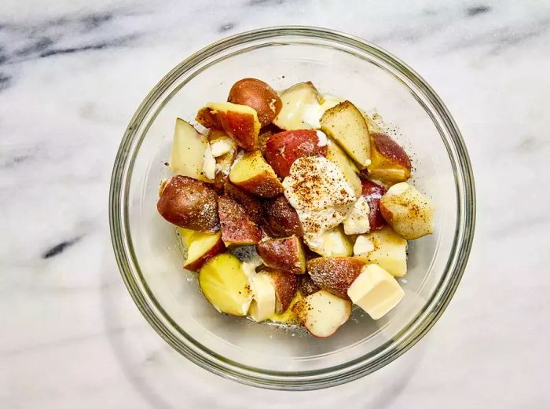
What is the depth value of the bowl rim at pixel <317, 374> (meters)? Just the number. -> 0.580
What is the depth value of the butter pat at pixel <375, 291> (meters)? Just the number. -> 0.552
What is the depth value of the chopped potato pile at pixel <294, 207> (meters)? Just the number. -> 0.557
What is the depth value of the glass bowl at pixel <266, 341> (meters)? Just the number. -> 0.598
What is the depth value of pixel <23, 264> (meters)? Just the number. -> 0.631
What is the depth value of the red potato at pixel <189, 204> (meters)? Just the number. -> 0.556
